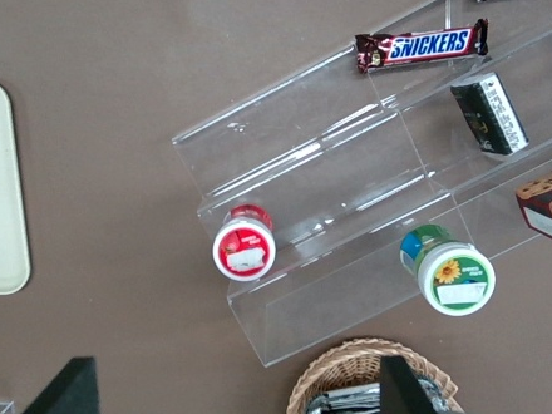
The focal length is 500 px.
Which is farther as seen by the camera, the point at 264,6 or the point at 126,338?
the point at 126,338

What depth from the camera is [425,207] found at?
0.472 m

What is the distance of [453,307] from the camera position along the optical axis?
36.3cm

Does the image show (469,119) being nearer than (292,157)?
Yes

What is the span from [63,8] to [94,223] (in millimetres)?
243

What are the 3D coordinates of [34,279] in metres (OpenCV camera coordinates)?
(-0.290, 0.086, 0.603)

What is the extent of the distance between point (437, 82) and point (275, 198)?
222 mm

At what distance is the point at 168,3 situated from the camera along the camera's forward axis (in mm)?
536

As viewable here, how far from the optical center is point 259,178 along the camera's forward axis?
0.569 meters

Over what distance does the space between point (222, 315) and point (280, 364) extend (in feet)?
0.313

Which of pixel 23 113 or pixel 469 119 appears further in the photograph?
pixel 23 113

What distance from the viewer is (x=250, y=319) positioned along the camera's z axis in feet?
1.772

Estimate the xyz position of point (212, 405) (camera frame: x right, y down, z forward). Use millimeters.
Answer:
(-80, 251, 639)

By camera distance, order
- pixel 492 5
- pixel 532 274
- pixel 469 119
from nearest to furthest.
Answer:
pixel 469 119 → pixel 492 5 → pixel 532 274

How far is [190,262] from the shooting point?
59.9cm

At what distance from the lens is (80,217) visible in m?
0.586

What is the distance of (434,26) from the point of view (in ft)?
1.763

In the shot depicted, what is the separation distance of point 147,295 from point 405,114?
37.2 centimetres

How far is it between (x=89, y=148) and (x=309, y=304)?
30.5 centimetres

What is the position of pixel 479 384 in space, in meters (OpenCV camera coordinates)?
(0.255, 0.222, 0.635)

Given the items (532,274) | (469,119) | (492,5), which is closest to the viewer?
(469,119)

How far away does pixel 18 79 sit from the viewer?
21.77 inches

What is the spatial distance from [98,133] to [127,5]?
5.68 inches
